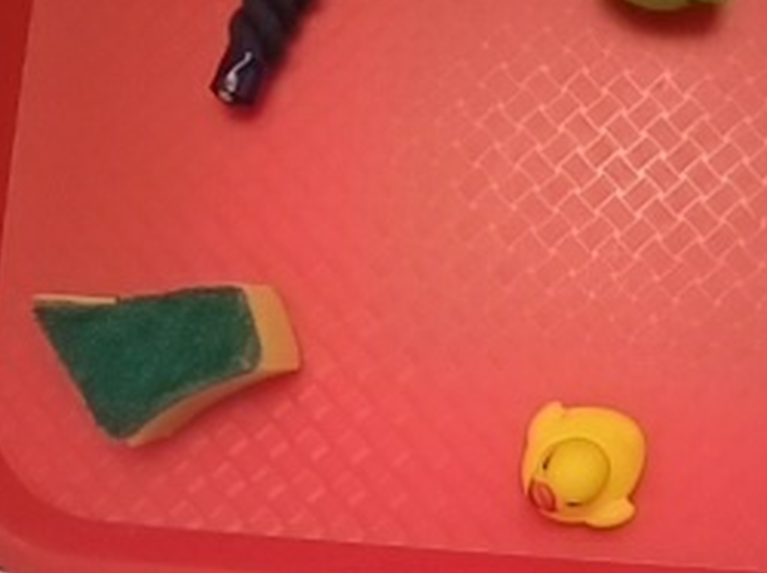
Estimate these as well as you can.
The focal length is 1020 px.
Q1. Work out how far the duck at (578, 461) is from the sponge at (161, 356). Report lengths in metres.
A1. Around 0.112 m.

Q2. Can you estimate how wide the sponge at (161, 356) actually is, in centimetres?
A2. Probably around 3.6 cm.

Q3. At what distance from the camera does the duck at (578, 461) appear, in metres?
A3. Approximately 0.261 m.

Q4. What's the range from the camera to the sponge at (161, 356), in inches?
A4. Somewhere near 10.3 in.

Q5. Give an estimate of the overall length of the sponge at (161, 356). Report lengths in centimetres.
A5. About 6.1 cm, I think.

